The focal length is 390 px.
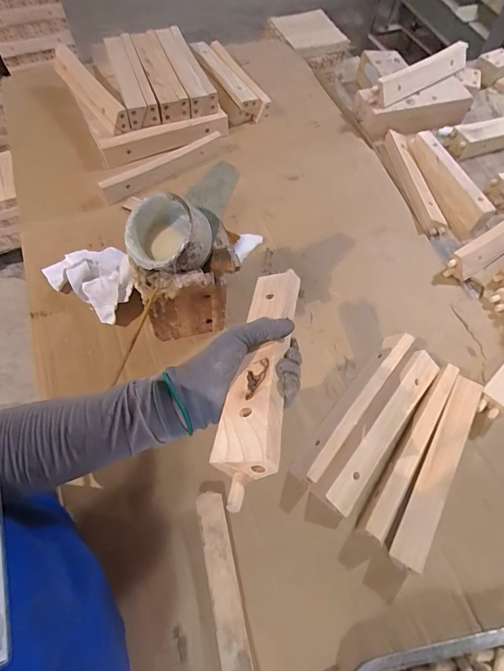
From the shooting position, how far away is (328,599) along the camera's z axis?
16.60 inches

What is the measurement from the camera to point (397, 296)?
2.037 feet

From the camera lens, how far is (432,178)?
708mm

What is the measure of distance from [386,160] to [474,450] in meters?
0.562

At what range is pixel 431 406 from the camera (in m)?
0.500

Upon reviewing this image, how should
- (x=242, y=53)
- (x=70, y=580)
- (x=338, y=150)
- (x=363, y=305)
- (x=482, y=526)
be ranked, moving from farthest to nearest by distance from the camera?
(x=242, y=53), (x=338, y=150), (x=363, y=305), (x=482, y=526), (x=70, y=580)

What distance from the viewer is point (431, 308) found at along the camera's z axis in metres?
0.612

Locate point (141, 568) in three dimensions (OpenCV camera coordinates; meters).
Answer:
(-0.121, 0.254, 0.423)

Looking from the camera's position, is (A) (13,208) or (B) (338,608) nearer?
(B) (338,608)

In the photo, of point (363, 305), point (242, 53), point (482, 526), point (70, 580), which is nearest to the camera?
point (70, 580)

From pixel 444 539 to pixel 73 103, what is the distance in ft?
3.126

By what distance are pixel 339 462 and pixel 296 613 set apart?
0.540 feet

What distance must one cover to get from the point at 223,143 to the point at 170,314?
400 mm

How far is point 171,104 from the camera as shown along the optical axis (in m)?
0.688

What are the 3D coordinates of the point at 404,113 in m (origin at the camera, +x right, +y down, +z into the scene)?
(0.305, -0.444, 0.773)

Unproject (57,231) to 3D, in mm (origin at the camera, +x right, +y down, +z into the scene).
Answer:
(-313, -167, 624)

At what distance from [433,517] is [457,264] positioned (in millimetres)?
387

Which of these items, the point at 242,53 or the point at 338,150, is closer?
the point at 338,150

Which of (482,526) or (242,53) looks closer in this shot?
(482,526)

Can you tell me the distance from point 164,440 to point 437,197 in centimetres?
63.3

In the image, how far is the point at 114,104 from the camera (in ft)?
2.202

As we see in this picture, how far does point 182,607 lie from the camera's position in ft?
1.346

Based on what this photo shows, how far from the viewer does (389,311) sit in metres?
0.605
